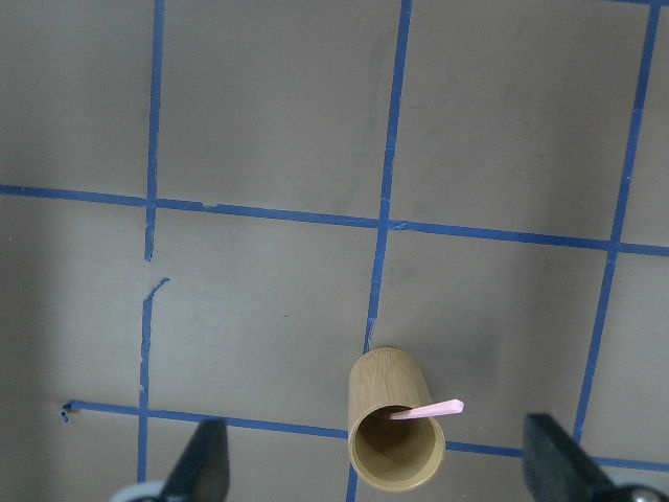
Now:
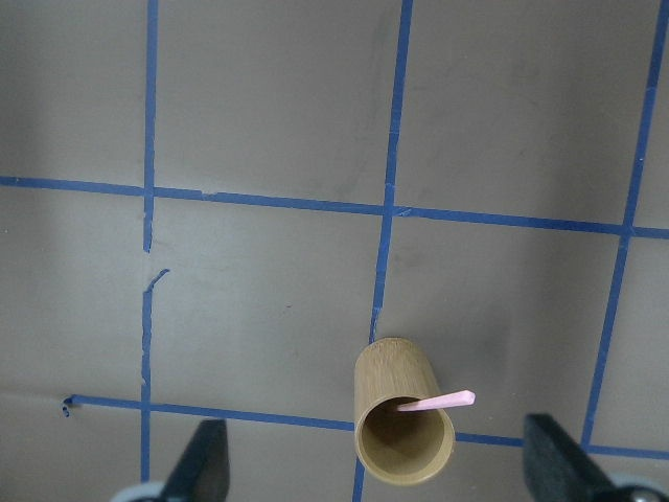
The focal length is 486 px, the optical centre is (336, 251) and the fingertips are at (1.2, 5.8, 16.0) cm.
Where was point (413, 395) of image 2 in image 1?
[405, 404]
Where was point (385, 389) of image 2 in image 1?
[378, 397]
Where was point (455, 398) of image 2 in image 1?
[445, 407]
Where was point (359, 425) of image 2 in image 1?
[352, 432]
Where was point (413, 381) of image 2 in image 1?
[405, 390]
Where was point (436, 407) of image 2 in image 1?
[427, 416]
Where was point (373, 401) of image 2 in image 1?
[367, 409]
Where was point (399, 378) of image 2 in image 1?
[392, 386]
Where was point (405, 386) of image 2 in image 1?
[397, 395]
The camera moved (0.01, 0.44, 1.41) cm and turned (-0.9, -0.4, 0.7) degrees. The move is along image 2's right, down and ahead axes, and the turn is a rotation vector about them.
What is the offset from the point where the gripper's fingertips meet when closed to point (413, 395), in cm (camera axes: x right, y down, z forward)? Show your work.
In image 1: (405, 404)
Lens distortion: small
With the camera's turn undone = (405, 404) rotated by (0.9, 0.4, -0.7) degrees = (410, 395)
Shift in x = 410 - 413 = -3 px, too small to triangulate
Estimated depth: about 38.6 cm
Right of the camera = (x - centre x) * depth / focal length = (413 - 336) * 38.6 / 486 = 6.1 cm
Down from the camera = (y - centre y) * depth / focal length = (395 - 251) * 38.6 / 486 = 11.4 cm
Offset = (right, down, depth) - fingertips = (6.1, 11.4, 38.6) - (1.2, 5.8, 16.0) = (4.9, 5.6, 22.6) cm
Between the fingers? no
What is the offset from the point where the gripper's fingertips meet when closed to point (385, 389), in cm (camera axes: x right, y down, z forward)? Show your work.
In image 1: (378, 397)
Lens distortion: small
With the camera's turn undone = (378, 397) rotated by (0.9, 0.4, -0.7) degrees = (383, 388)
Shift in x = 383 - 385 = -2 px, too small to triangulate
Estimated depth: about 39.9 cm
Right of the camera = (x - centre x) * depth / focal length = (385 - 336) * 39.9 / 486 = 4.0 cm
Down from the camera = (y - centre y) * depth / focal length = (389 - 251) * 39.9 / 486 = 11.3 cm
Offset = (right, down, depth) - fingertips = (4.0, 11.3, 39.9) - (1.2, 5.8, 16.0) = (2.8, 5.5, 23.9) cm
Between the fingers? no
